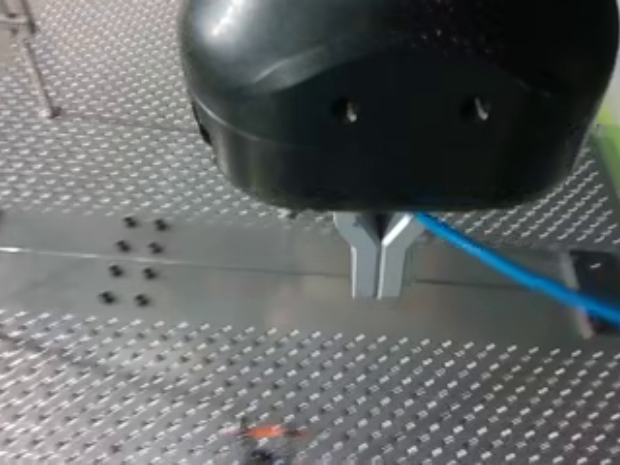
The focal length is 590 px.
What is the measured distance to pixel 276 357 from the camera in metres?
0.52

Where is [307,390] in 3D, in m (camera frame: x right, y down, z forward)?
(-0.002, 0.134, 0.495)

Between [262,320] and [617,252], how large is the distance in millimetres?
379

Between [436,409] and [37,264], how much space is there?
1.273 feet

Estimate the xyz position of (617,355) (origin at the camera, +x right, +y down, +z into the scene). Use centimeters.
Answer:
(28.3, 11.4, 53.2)

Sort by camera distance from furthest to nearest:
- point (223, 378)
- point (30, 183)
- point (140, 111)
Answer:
1. point (140, 111)
2. point (30, 183)
3. point (223, 378)

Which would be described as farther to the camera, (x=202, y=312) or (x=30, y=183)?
(x=30, y=183)

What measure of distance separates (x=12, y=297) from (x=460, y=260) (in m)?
0.42

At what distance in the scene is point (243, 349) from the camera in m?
0.52

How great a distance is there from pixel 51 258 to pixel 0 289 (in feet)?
0.17

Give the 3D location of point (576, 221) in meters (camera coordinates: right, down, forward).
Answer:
(0.290, -0.012, 0.633)

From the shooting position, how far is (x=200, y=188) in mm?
637

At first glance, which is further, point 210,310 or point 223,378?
point 210,310

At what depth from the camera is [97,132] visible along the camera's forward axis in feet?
2.24

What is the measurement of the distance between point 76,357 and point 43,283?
8.7 centimetres

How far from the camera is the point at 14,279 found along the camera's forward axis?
0.55 m

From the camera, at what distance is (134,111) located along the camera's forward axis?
70.8cm

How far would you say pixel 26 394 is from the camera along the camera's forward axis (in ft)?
1.58

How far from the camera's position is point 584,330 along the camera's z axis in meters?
0.55

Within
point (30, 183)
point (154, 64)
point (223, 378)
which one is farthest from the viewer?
point (154, 64)

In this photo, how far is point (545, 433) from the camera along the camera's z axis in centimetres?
47.8

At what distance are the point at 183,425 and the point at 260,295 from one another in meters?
0.14

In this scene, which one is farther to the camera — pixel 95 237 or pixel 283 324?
pixel 95 237
